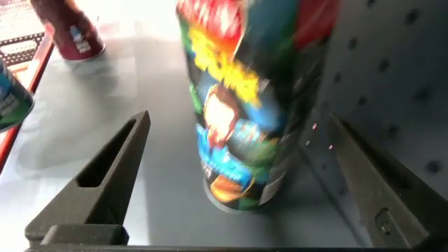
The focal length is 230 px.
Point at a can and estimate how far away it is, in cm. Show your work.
Pixel: (67, 24)
Edges: (52, 34), (85, 15)
Apparent span = √((85 - 52)² + (34 - 15)²) = 38 px
True span ≈ 5.2 cm
Depth = focal length · true span / apparent span = 230 · 5.2 / 38 = 31.5 cm
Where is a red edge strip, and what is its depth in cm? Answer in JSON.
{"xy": [43, 54], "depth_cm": 37.6}
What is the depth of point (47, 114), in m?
0.284
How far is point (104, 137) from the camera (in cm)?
26.3
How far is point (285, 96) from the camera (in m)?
0.096
